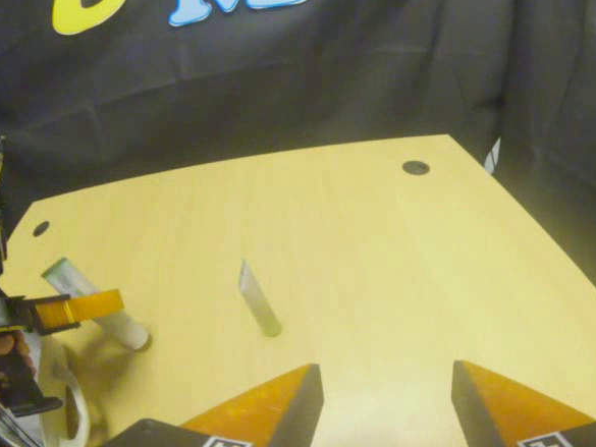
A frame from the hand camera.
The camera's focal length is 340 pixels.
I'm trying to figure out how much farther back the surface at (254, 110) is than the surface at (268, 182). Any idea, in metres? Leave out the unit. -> 0.200
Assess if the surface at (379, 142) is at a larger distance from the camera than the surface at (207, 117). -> No
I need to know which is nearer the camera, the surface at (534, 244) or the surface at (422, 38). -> surface at (534, 244)
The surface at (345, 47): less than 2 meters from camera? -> Yes
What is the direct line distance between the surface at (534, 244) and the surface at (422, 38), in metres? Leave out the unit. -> 0.722
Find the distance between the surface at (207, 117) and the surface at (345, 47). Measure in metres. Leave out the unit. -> 0.413
